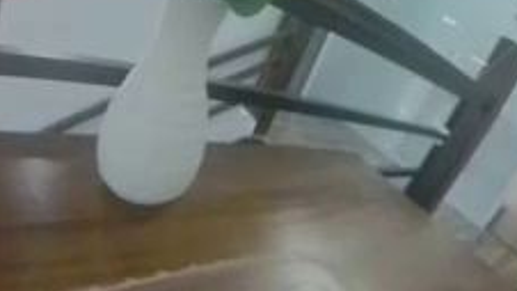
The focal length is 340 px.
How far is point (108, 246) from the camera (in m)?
0.260
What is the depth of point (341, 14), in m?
0.600
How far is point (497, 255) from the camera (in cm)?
289.0
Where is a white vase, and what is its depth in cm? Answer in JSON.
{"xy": [156, 127], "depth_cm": 28.1}
